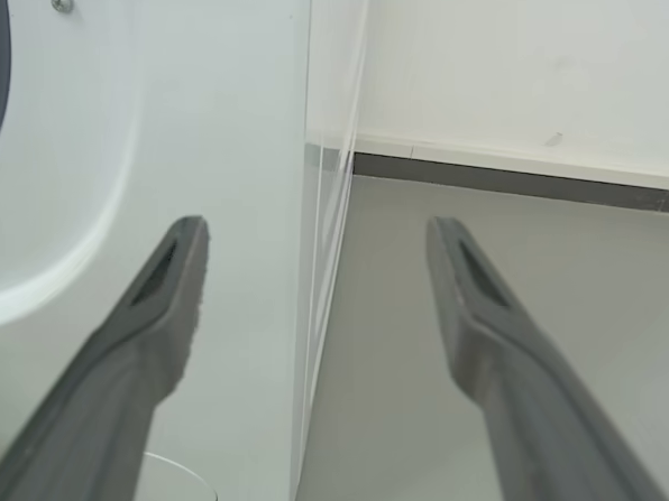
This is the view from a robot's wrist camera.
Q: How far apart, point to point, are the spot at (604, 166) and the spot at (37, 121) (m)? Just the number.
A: 0.818
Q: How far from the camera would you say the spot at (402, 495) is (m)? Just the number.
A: 0.544
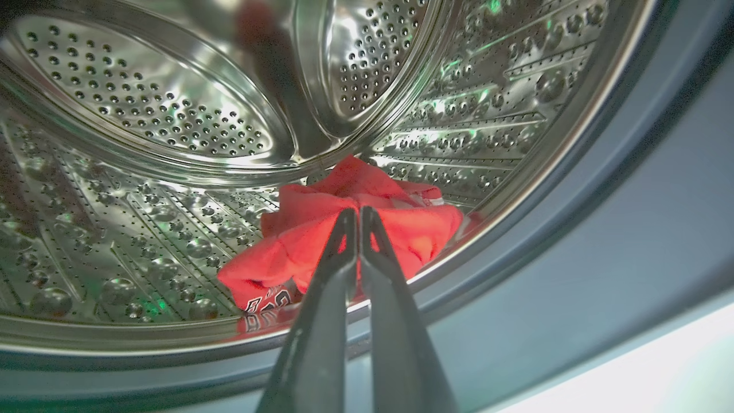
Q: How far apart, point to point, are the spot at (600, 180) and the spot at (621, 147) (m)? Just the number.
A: 0.019
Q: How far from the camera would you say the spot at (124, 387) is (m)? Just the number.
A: 0.138
